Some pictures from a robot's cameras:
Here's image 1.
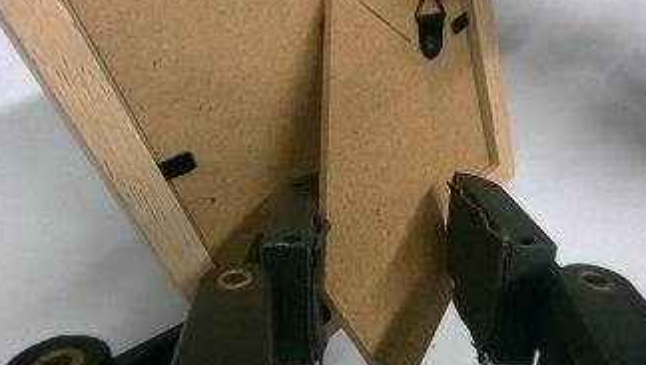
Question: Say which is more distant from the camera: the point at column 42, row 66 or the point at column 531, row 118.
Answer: point at column 531, row 118

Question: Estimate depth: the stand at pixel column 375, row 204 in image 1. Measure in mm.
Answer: 84

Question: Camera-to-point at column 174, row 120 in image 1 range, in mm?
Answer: 105

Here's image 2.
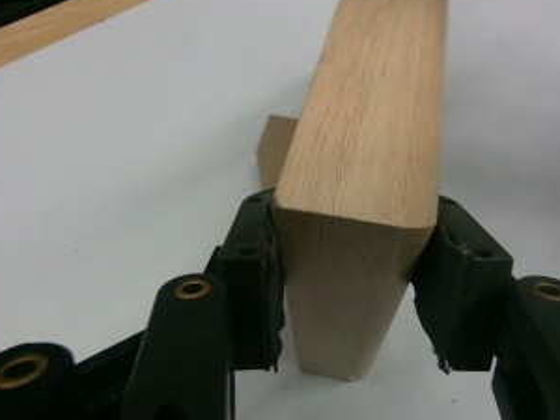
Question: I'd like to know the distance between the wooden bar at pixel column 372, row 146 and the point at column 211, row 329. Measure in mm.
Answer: 45

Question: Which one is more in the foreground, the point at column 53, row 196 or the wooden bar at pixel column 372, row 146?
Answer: wooden bar at pixel column 372, row 146

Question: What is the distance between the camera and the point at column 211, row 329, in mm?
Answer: 62

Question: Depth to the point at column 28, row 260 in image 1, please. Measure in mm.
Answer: 137

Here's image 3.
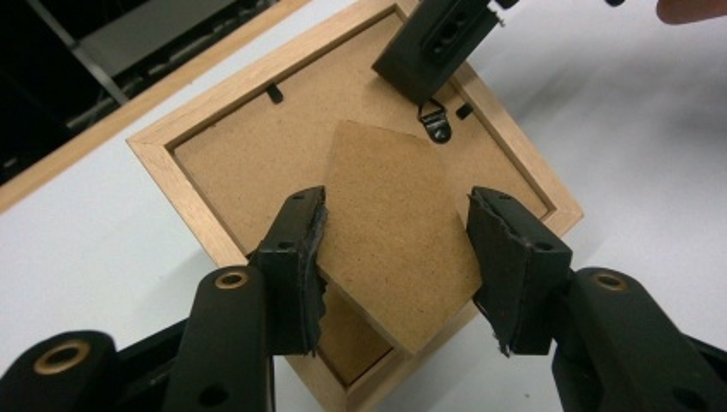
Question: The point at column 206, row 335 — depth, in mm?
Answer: 55

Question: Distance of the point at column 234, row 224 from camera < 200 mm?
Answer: yes

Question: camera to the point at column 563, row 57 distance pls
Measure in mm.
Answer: 229

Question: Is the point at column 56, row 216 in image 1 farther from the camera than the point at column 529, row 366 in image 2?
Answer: yes

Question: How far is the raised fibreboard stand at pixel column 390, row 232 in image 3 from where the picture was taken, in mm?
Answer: 93

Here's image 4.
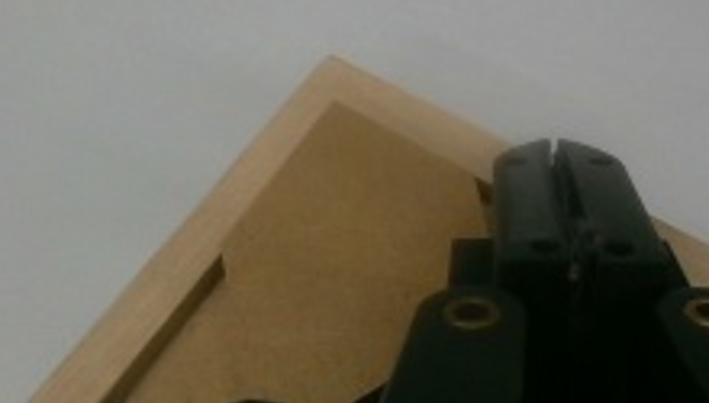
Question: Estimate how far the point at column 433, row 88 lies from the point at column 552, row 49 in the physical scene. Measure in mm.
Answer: 32

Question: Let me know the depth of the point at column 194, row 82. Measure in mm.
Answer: 170

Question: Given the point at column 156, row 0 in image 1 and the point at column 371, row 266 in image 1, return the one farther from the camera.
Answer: point at column 156, row 0 in image 1

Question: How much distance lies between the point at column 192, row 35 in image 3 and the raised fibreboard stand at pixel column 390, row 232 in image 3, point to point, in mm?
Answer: 1819

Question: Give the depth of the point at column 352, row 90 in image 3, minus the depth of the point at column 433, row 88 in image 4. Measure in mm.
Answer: -32

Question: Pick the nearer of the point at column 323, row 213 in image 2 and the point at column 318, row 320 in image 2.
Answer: point at column 323, row 213 in image 2

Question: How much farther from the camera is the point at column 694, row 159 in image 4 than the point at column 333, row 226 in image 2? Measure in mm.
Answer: 74

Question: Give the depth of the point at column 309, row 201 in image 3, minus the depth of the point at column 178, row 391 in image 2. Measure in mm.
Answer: 39

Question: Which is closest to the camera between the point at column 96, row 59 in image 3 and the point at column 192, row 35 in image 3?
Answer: point at column 96, row 59 in image 3

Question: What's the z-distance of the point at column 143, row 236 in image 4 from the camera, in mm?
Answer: 154

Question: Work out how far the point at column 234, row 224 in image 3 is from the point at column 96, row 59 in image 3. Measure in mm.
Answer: 1636

